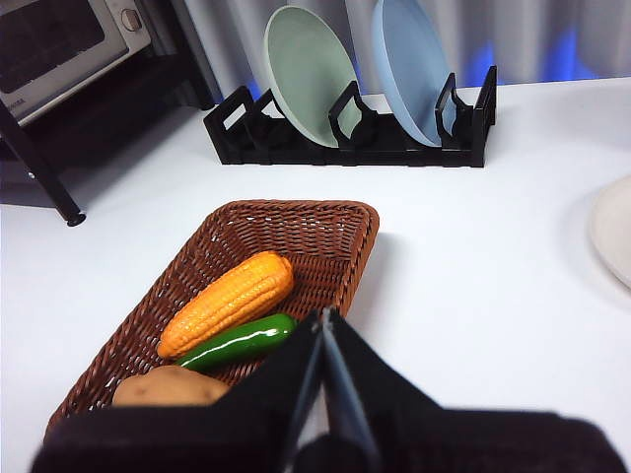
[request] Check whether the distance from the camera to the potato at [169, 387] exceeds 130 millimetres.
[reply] yep
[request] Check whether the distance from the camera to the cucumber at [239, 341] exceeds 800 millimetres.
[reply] nope
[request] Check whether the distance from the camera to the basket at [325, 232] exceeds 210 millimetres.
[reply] yep
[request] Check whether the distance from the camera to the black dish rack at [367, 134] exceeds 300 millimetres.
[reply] yep
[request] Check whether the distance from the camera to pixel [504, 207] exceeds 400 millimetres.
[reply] yep
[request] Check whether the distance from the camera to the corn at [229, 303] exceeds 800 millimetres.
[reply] nope
